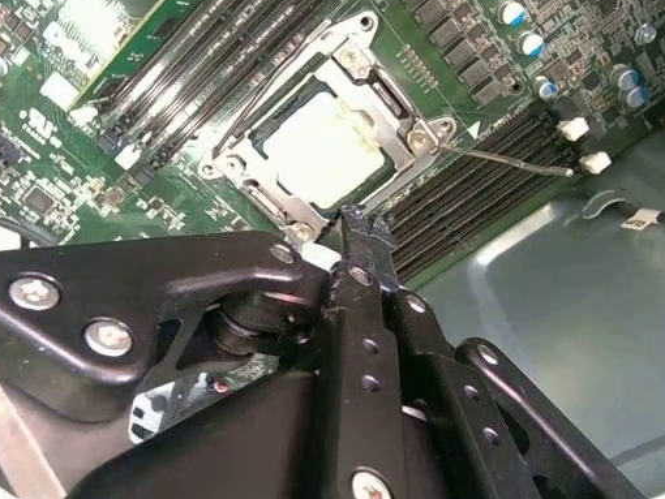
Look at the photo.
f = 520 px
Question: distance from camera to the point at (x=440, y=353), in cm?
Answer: 10.8 centimetres

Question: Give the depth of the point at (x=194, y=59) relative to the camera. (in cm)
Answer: 21.2 centimetres

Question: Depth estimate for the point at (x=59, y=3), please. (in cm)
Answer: 20.3 centimetres

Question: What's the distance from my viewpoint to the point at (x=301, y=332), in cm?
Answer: 11.3 centimetres

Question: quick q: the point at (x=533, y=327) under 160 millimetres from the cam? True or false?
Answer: false

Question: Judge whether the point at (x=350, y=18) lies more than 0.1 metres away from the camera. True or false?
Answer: true

